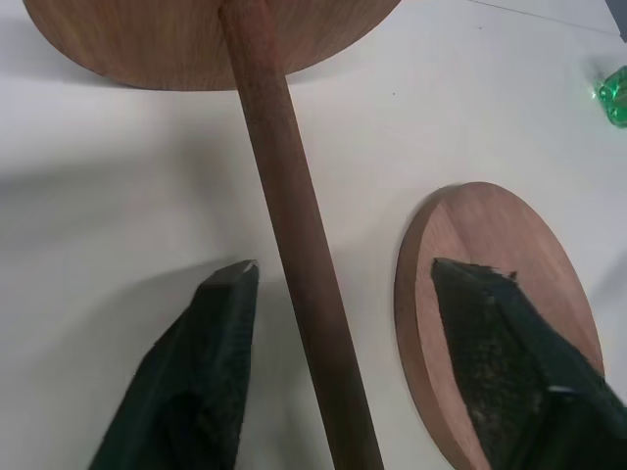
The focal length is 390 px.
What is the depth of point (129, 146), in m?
0.12
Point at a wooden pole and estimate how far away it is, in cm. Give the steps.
Location: (247, 22)
Edge pixels: (277, 241), (323, 229)
Size in pixels = √((323 - 277)² + (241 - 229)²) = 48 px
Actual size ≈ 1.2 cm
Depth = focal length · actual size / size in pixels = 390 · 1.2 / 48 = 9.8 cm
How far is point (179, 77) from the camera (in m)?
0.13
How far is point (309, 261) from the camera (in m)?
0.10
